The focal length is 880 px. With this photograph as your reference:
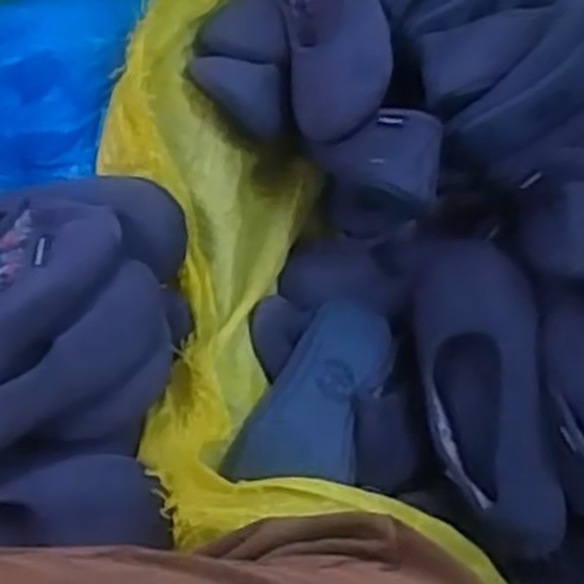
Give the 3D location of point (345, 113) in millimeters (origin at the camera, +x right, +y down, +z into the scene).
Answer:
(46, -156, 770)

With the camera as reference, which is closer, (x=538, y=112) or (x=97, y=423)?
(x=97, y=423)

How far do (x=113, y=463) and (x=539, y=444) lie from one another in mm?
350

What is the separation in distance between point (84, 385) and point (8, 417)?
2.29 inches

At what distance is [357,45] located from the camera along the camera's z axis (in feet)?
2.527

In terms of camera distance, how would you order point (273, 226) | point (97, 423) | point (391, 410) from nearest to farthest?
point (97, 423), point (391, 410), point (273, 226)

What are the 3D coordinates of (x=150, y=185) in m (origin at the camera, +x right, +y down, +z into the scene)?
(-0.120, -0.091, 0.735)

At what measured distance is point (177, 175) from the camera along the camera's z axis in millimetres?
749

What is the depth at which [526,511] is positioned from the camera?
0.723m

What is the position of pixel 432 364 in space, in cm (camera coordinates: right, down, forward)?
(11.8, 6.0, 78.0)

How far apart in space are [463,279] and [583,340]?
4.15 inches

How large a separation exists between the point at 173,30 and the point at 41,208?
0.215 meters

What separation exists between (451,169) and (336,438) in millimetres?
266

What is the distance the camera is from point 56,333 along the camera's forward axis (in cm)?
63.7

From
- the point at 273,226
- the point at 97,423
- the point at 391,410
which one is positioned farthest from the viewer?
the point at 273,226

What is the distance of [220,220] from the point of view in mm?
758

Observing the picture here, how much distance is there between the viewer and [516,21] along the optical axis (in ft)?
2.596

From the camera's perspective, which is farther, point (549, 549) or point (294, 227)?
point (294, 227)

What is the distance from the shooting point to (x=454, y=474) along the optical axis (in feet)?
2.393

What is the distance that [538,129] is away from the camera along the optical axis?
2.606 feet

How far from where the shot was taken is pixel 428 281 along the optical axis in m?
0.795

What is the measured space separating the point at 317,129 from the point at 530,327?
0.248 metres
